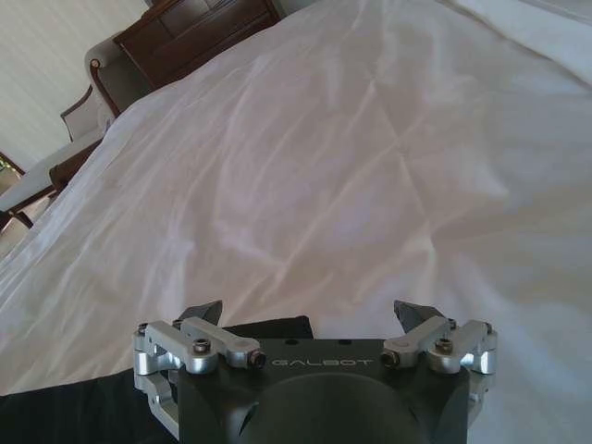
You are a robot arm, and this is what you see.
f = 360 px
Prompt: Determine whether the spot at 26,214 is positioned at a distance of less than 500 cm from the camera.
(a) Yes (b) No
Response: a

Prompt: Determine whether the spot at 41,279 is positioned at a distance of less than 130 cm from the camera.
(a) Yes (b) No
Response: a

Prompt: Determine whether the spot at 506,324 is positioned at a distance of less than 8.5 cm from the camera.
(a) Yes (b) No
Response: b

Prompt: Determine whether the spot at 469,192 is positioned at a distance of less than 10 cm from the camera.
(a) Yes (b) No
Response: b

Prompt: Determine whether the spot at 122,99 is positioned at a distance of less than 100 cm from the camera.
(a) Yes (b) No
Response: b

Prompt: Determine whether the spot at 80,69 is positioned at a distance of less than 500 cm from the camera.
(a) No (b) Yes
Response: b

